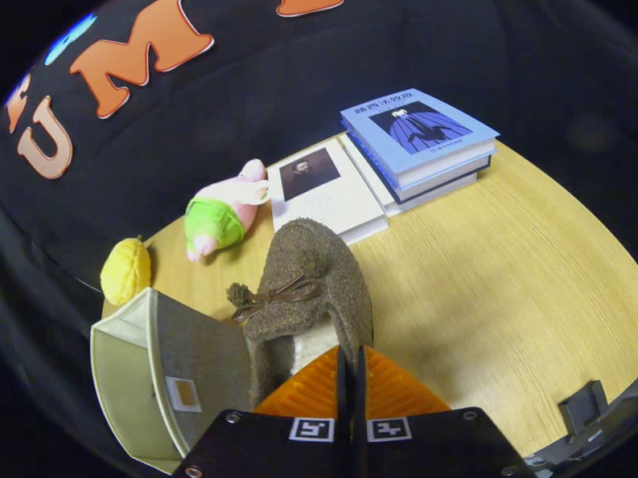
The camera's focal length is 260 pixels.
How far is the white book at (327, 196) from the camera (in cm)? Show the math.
Real size ≈ 16.2 cm
Edge pixels: (272, 221), (364, 181)
Size in the image = √((364 − 272)² + (221 − 181)²) = 100 px
Distance from the camera = focal length × real size / size in the image = 260 × 16.2 / 100 = 42.1 cm
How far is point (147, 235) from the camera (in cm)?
71.2
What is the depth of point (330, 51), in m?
0.46
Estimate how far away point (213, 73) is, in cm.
42.1
